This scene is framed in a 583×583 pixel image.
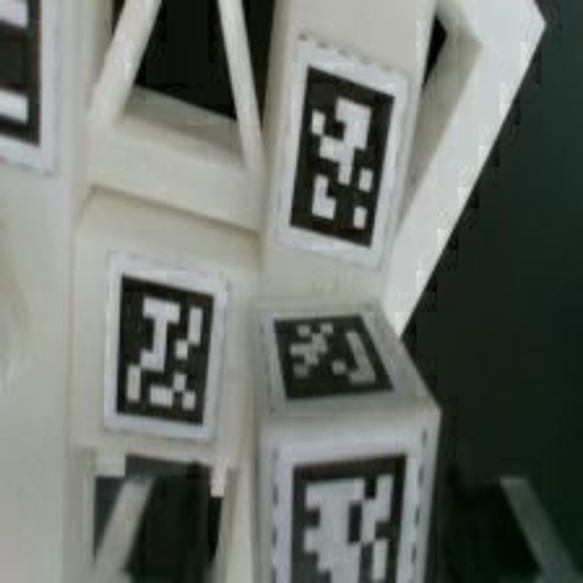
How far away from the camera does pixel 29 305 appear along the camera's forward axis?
82 mm

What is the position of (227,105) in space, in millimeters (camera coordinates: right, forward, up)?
(-30, 180, 45)

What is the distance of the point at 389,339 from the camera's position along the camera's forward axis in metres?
0.080

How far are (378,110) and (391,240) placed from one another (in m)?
0.017

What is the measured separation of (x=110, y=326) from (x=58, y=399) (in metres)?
0.015

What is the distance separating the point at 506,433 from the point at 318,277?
7.89 inches

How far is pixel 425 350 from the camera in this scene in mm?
222

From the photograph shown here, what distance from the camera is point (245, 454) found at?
9.7 centimetres

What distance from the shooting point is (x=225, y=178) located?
0.090 m

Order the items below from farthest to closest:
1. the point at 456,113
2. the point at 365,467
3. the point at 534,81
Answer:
the point at 534,81 → the point at 456,113 → the point at 365,467

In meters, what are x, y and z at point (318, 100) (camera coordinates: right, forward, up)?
(0.005, 0.083, 0.021)

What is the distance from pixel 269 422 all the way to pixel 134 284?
39mm

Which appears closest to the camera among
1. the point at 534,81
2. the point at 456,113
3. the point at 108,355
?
the point at 108,355

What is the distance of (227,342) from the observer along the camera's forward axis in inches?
3.58

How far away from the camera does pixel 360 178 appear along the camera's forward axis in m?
0.088

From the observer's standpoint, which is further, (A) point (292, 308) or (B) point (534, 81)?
(B) point (534, 81)

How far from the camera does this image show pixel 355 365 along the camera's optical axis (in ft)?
0.242

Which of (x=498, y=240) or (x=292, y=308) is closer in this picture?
(x=292, y=308)

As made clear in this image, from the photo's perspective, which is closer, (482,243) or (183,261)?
(183,261)

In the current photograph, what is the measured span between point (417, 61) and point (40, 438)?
91mm

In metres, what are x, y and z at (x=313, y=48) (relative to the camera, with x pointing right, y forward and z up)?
(0.004, 0.080, 0.026)

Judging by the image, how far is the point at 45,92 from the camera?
0.074 meters
